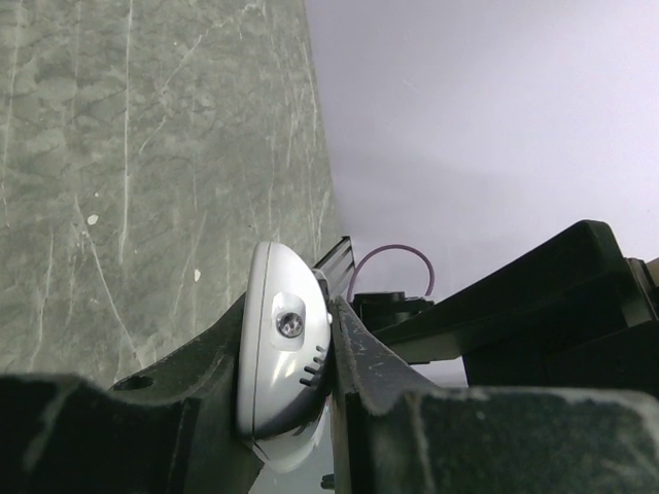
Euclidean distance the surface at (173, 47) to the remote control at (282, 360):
12.7 inches
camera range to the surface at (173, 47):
13.4 inches
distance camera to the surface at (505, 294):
6.5 inches
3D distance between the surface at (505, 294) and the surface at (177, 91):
11.4 inches
